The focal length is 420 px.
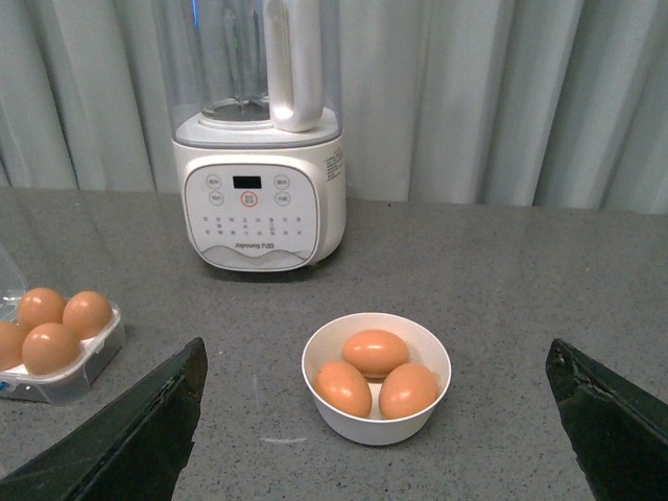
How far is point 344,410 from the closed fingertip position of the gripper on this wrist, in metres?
0.229

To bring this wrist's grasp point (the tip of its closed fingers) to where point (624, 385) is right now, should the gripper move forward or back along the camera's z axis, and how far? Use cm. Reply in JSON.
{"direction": "back", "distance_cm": 1.9}

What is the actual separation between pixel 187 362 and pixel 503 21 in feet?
2.216

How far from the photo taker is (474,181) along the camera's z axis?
28.44 inches

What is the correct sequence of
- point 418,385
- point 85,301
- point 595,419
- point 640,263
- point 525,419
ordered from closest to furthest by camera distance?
point 595,419
point 418,385
point 525,419
point 85,301
point 640,263

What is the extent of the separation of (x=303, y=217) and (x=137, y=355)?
21.9 cm

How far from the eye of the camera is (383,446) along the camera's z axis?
32.0 centimetres

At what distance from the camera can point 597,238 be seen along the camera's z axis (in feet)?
2.021

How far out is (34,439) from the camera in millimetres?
327

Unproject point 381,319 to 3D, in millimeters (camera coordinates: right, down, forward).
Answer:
(43, 58, 380)

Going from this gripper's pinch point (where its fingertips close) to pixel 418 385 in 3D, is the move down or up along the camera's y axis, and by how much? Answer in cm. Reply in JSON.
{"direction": "down", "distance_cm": 7.6}

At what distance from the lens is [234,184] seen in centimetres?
44.1

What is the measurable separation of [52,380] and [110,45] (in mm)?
523

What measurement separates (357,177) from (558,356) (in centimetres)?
65.4

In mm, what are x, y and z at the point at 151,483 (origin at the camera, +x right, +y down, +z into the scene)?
(-34, 42, 77)

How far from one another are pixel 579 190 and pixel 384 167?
1.118 ft

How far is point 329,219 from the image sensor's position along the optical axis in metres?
0.494

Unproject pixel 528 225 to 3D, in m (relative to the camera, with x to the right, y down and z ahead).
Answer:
(0.308, -0.048, 0.657)

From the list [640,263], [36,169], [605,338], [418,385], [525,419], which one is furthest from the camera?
[36,169]

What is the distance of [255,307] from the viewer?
18.66 inches

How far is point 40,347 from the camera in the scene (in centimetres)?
34.4

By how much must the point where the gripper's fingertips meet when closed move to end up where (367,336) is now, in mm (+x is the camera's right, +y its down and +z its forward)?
(21, 48, 265)

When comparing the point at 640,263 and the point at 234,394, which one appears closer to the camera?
the point at 234,394

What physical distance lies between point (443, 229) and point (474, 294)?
0.587 feet

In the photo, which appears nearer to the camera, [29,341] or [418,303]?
[29,341]

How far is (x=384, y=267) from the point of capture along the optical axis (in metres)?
0.547

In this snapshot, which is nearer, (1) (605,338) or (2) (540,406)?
(2) (540,406)
